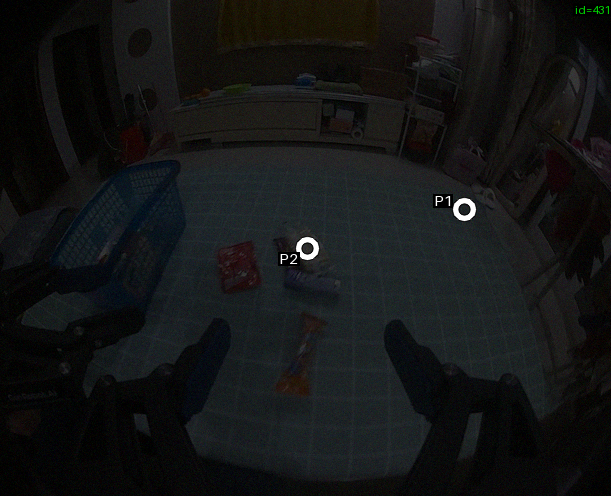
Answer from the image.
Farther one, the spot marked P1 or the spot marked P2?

the spot marked P1

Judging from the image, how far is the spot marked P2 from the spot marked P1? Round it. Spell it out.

sixteen inches

